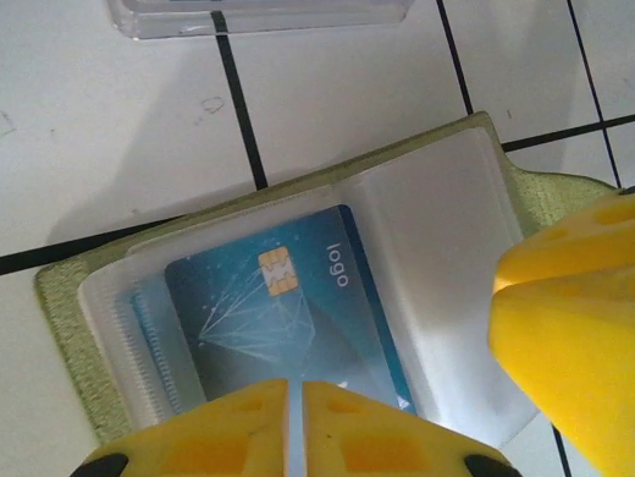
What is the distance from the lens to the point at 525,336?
92 mm

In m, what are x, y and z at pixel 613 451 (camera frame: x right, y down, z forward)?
(0.046, 0.033, 0.079)

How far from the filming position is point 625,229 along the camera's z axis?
0.097 metres

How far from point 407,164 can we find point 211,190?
0.062 m

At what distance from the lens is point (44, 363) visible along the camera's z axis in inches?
4.01

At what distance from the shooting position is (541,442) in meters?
0.192

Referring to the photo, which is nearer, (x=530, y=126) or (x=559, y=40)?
(x=530, y=126)

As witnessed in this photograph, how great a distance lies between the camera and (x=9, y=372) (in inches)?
3.86

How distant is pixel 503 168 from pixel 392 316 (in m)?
0.084

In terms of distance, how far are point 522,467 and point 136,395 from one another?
0.149 m

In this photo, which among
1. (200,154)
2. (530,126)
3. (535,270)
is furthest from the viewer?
(530,126)

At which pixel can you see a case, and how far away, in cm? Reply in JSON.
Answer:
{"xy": [266, 15], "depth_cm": 14.2}

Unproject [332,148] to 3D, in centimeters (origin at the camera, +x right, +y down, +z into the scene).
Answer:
(0.5, -2.8, 15.3)

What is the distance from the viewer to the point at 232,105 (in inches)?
5.30

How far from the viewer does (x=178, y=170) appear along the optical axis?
4.87 inches

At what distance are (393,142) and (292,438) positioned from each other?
0.328 ft

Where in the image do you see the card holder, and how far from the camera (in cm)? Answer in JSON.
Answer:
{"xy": [64, 299], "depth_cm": 10.3}

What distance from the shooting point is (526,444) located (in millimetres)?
187

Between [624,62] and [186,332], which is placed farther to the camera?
[624,62]
